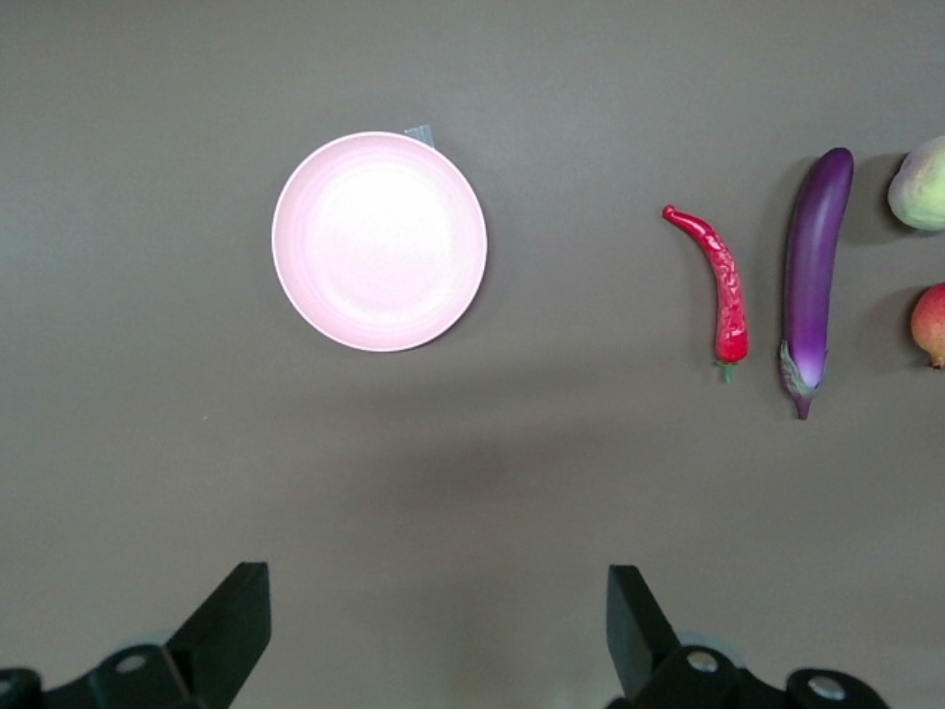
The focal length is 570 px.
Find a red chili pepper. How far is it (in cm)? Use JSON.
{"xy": [730, 328], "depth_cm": 53.7}
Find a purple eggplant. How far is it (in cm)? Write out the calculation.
Pixel: (818, 210)
Endpoints: (792, 398), (828, 151)
Apparent span = √((828 - 792)² + (398 - 151)²) = 250 px
True span ≈ 22.8 cm
Distance = focal length · true span / apparent span = 570 · 22.8 / 250 = 52.0 cm
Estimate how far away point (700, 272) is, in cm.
54.7
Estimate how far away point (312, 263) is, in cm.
53.7
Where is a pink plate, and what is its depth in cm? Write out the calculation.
Pixel: (378, 225)
Endpoints: (379, 133), (379, 350)
Apparent span = 350 - 133 = 217 px
True span ≈ 19.7 cm
Distance = focal length · true span / apparent span = 570 · 19.7 / 217 = 51.7 cm
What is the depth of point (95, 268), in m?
0.56
